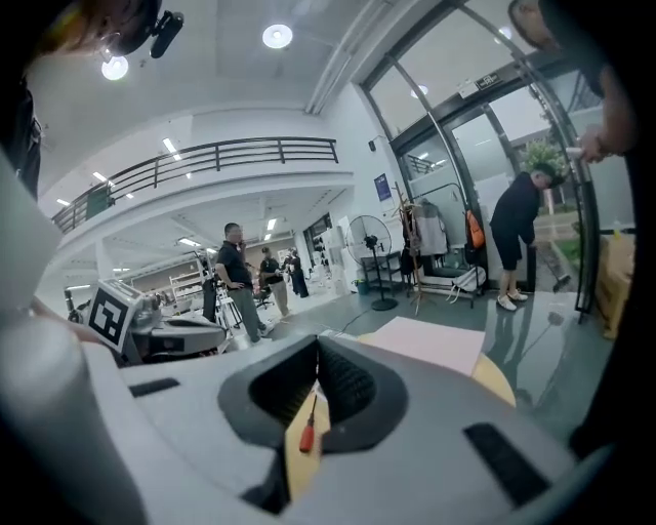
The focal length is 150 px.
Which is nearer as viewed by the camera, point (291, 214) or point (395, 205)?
point (395, 205)

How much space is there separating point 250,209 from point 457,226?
4.223 metres

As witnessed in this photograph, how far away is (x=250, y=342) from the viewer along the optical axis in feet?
7.127

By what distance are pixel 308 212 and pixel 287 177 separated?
8.066 feet

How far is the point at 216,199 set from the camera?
2.147 metres

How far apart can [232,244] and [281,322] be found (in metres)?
1.706

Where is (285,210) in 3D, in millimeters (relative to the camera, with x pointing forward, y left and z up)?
(4510, 1035, 1560)

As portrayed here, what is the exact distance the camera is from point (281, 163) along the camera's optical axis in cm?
273.7

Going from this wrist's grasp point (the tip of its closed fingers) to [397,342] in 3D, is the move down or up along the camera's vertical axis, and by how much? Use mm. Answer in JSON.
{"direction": "down", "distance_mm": 196}

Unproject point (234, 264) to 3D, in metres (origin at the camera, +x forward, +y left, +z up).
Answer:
(1.719, 1.023, -0.025)

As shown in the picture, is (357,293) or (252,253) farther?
(252,253)

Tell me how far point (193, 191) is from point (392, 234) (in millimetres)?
3523

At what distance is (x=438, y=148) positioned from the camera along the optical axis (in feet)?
5.574

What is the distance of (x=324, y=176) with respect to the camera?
9.591 ft

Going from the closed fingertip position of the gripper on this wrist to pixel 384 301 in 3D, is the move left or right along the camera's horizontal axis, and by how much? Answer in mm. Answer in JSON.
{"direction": "right", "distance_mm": 1073}

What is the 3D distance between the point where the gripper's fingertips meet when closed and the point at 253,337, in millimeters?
2168

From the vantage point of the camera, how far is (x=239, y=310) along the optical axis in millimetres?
1784

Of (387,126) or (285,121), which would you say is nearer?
(387,126)

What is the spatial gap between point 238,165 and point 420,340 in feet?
11.158

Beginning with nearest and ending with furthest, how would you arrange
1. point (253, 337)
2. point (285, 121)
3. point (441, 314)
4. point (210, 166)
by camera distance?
point (441, 314)
point (253, 337)
point (210, 166)
point (285, 121)

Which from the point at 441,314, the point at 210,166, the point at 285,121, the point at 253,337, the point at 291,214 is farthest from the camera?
the point at 291,214

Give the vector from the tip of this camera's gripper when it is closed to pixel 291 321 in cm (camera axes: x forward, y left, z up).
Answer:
(261.1, 50.6, -104.4)

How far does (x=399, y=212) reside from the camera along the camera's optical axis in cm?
237.5

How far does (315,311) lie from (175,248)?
436.0 cm

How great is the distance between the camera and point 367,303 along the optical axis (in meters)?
2.619

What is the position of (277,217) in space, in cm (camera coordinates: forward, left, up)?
(417.7, 118.8, 124.1)

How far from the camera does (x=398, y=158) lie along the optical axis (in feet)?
7.729
